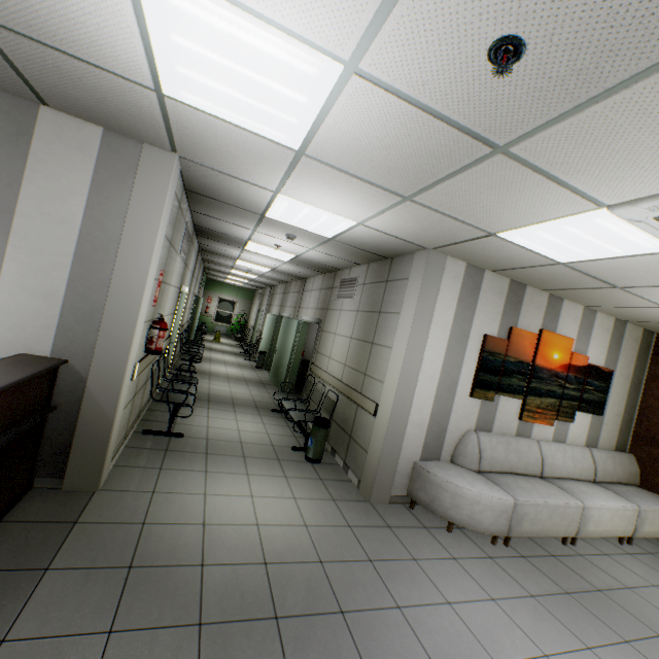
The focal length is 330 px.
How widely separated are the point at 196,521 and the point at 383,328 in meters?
3.23

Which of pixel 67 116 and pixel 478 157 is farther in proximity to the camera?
pixel 67 116

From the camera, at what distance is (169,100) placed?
2.27 metres

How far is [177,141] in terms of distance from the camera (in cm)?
285

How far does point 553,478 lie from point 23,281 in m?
6.86

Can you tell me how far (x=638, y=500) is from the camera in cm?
483

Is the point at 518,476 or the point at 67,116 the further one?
the point at 518,476

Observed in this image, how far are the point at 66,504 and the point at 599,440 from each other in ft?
24.4

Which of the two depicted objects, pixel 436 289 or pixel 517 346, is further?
pixel 517 346

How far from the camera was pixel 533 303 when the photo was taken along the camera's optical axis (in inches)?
191

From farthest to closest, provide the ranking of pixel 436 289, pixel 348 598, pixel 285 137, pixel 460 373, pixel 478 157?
pixel 460 373 → pixel 436 289 → pixel 348 598 → pixel 285 137 → pixel 478 157

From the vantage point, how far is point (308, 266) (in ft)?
24.5

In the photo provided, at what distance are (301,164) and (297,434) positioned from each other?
4.69 meters

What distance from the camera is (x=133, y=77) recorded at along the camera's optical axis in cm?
211

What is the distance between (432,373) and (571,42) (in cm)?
355

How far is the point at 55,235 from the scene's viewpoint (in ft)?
9.51

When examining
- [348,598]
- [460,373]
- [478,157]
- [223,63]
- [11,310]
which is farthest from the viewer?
[460,373]

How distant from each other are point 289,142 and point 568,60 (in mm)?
1705

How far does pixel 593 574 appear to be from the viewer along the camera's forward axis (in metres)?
3.75

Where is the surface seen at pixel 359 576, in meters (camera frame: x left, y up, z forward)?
(-0.26, -2.13, 2.85)

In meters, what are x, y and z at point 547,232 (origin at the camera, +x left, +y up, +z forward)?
(-1.92, 0.86, 2.90)

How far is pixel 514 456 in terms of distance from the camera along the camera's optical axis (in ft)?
15.2

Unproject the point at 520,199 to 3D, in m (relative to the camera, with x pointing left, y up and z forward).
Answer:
(-1.43, 0.97, 2.46)
